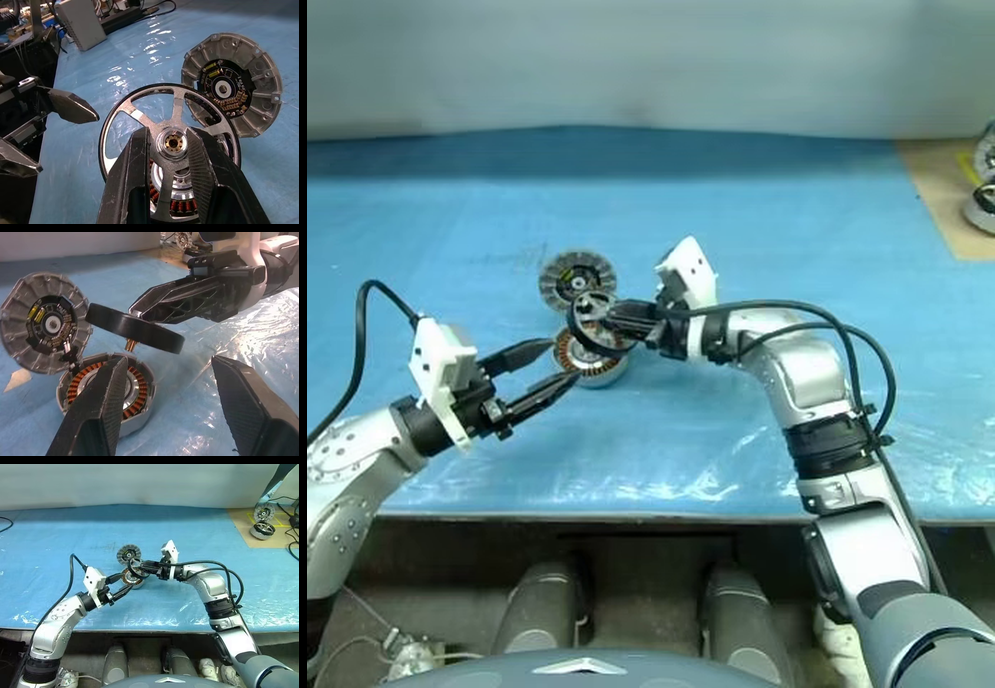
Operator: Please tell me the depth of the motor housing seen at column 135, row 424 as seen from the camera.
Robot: Around 16.7 centimeters.
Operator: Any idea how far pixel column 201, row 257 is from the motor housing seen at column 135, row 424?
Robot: 16.0 centimeters or so.
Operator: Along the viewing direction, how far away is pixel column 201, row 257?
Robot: About 15.9 centimeters from the camera.
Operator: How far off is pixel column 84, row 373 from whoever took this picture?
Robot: Looks like 19.0 centimeters.
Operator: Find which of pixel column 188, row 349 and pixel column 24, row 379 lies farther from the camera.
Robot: That would be pixel column 188, row 349.
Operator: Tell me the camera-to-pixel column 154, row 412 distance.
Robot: About 19.6 centimeters.
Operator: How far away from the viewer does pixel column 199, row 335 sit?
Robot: 31.7 centimeters from the camera.
